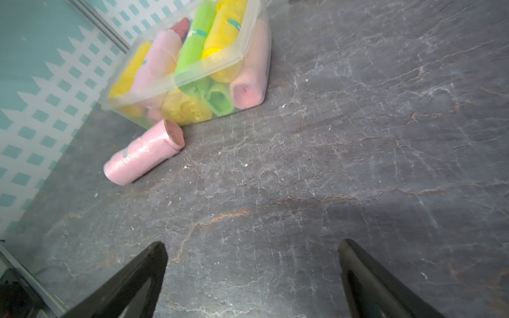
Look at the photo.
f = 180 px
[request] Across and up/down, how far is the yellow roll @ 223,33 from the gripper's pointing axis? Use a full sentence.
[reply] It's 36 millimetres to the left and 114 millimetres up in the gripper's frame.
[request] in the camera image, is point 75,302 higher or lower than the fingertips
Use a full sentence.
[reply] Point 75,302 is lower in the camera image.
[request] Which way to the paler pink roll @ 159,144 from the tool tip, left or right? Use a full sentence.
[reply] With the gripper as reference, the paler pink roll @ 159,144 sits to the left.
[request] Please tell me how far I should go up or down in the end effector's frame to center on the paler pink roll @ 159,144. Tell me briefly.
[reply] The gripper should go 25 millimetres down.
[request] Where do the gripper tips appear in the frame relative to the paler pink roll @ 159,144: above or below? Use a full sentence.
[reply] In the frame, the gripper tips are below the paler pink roll @ 159,144.
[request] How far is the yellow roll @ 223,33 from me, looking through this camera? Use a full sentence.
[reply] The picture puts the yellow roll @ 223,33 at a depth of 222 millimetres.
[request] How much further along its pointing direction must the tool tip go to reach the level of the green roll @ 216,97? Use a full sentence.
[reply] The axial distance from the jaws to the green roll @ 216,97 is 205 millimetres.
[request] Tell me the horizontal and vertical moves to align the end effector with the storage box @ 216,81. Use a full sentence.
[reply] The sideways and vertical offset from the gripper's axis to the storage box @ 216,81 is 47 millimetres to the left and 63 millimetres up.
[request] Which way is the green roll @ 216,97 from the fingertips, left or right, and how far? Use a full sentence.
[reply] With respect to the gripper tips, the lateral displacement of the green roll @ 216,97 is 52 millimetres to the left.
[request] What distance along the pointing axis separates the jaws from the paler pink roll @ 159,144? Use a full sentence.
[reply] In the pointing direction, the distance still to close between the jaws and the paler pink roll @ 159,144 is 195 millimetres.
